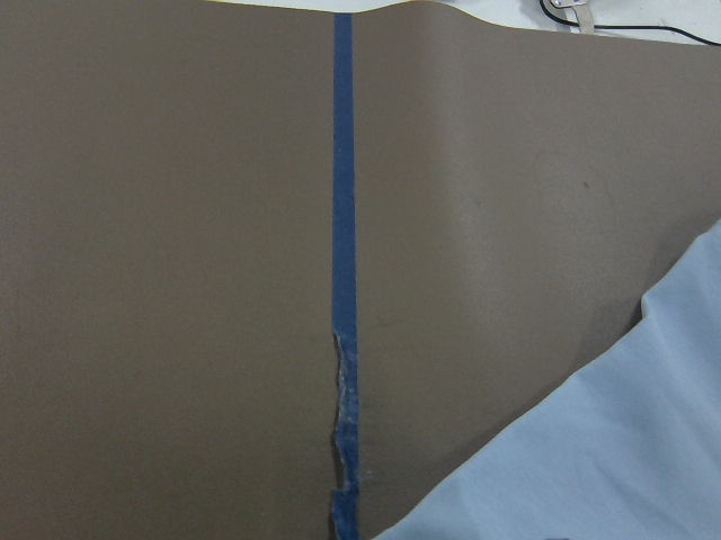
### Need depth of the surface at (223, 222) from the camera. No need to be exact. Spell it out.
twenty-three centimetres

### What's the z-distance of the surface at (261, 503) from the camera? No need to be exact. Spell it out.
eighteen centimetres

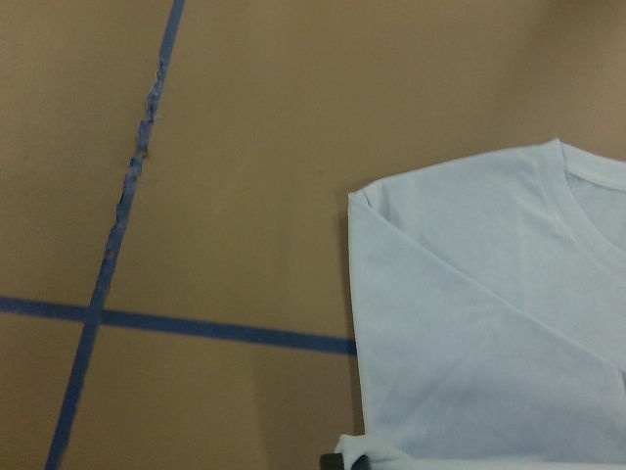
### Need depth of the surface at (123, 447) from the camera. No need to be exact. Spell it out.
twenty-seven centimetres

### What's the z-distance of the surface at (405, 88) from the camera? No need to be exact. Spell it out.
thirty-six centimetres

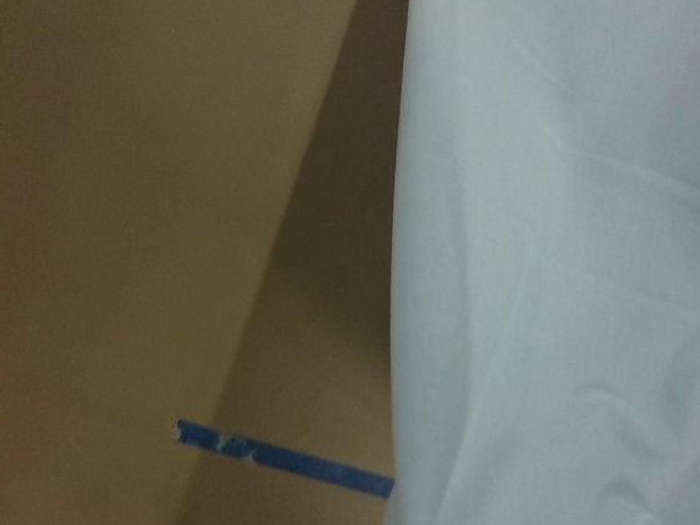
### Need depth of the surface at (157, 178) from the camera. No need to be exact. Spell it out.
twenty-six centimetres

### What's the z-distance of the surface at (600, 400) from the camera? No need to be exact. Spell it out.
twenty-six centimetres

